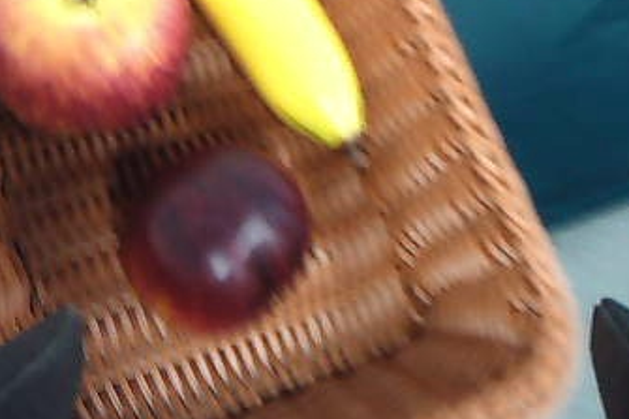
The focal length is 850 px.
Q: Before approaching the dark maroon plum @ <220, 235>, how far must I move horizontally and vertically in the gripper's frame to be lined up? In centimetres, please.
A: left by 3.7 cm, down by 4.9 cm
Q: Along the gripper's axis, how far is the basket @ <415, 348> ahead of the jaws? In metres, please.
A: about 0.154 m
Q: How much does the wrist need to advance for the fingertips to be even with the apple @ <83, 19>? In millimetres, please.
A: about 149 mm
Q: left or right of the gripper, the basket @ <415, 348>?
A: right
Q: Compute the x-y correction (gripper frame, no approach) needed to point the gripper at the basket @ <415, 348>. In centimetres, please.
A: right by 2.6 cm, down by 11.2 cm
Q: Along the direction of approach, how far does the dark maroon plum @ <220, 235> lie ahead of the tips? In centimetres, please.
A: about 12.0 cm
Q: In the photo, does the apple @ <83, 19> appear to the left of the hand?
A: yes
